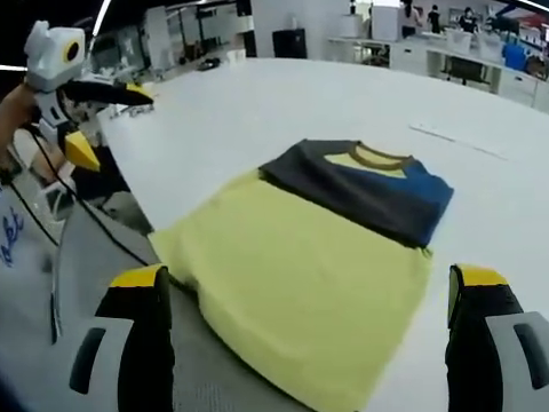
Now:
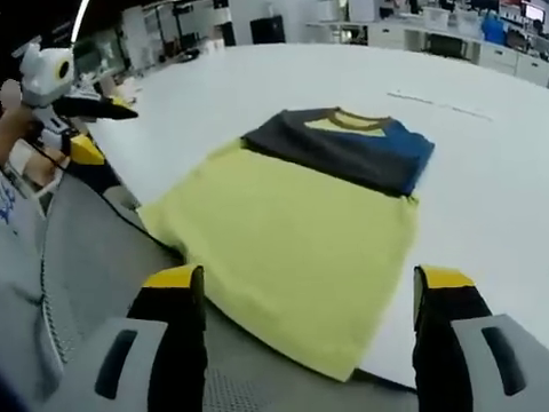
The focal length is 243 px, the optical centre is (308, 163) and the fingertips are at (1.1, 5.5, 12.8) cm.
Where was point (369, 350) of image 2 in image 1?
[373, 396]
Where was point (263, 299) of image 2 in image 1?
[276, 342]
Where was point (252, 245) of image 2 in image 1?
[266, 288]
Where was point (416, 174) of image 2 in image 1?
[434, 223]
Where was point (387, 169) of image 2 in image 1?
[404, 216]
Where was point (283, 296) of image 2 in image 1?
[293, 342]
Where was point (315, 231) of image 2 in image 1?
[329, 279]
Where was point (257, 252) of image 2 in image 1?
[271, 296]
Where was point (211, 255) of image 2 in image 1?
[225, 295]
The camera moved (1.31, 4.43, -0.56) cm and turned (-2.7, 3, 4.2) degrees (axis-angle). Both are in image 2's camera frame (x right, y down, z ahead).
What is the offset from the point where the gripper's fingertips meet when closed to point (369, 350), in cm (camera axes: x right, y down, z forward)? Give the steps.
Match in image 1: (373, 396)
Lens distortion: too large to triangulate
Estimated depth ≈ 16.6 cm
Right of the camera ≈ 5.5 cm
Down from the camera ≈ 16.9 cm
From the fingertips = (right, down, depth) − fingertips = (5.5, 16.9, 16.6) − (1.1, 5.5, 12.8) = (4.4, 11.4, 3.8) cm
Is that point where the fingertips would close? no
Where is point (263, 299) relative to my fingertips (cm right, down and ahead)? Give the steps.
Match in image 1: (276, 342)
Lens distortion: too large to triangulate
Estimated depth ≈ 21.7 cm
Right of the camera ≈ -4.6 cm
Down from the camera ≈ 13.9 cm
From the fingertips = (right, down, depth) − fingertips = (-4.6, 13.9, 21.7) − (1.1, 5.5, 12.8) = (-5.7, 8.4, 8.9) cm
Is that point where the fingertips would close? no
